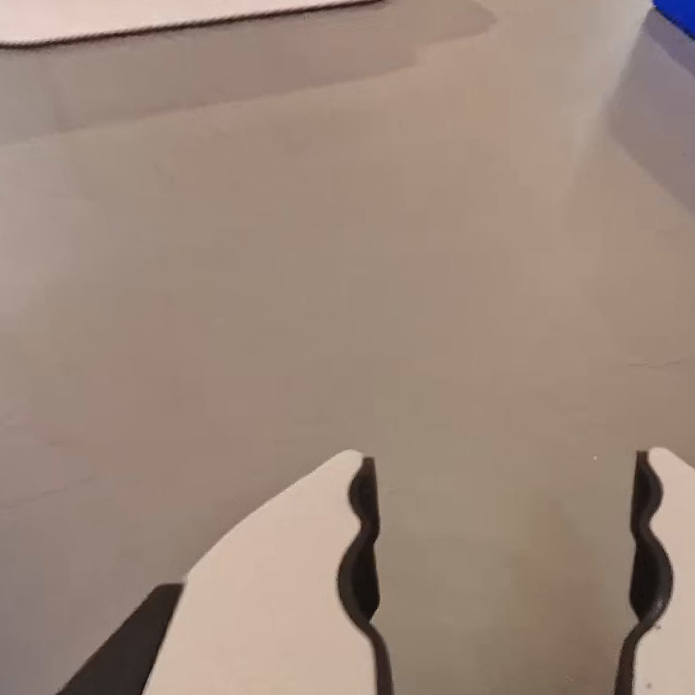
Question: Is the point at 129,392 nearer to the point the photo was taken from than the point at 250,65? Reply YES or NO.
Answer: YES.

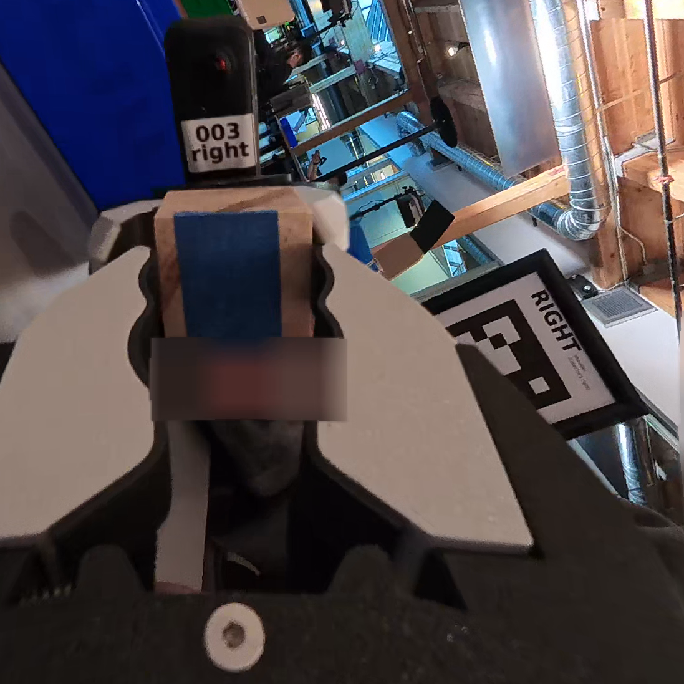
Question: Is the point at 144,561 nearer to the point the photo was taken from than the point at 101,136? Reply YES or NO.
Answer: YES.

